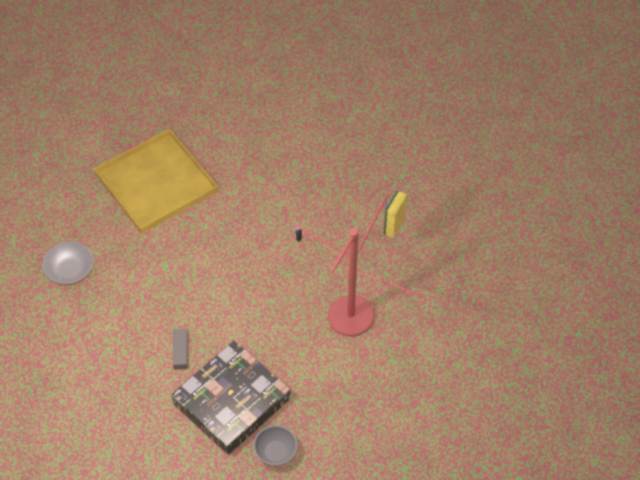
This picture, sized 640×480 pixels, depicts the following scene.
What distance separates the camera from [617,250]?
3.05 m

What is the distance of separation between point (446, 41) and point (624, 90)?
50.2cm

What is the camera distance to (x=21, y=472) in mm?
2717

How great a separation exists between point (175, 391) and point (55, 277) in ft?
1.50

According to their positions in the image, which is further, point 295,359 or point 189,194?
point 189,194

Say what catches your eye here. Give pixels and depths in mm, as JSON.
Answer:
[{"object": "tray", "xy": [155, 180], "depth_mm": 3173}]

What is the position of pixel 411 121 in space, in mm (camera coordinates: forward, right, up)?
(3288, 241, 313)

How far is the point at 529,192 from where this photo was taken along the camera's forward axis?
10.347 feet

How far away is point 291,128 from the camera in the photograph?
10.744 feet

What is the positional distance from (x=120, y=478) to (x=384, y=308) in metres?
0.73

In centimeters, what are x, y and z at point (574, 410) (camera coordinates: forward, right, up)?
(280.3, 57.2, -38.3)

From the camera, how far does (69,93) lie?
334.5 centimetres

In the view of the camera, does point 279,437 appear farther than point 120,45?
No

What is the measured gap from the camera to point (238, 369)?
2.81 m

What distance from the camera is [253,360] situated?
2819 millimetres

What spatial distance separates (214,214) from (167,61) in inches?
21.28

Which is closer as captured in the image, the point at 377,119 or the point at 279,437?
the point at 279,437

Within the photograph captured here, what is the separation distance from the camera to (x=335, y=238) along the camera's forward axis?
3.07 m
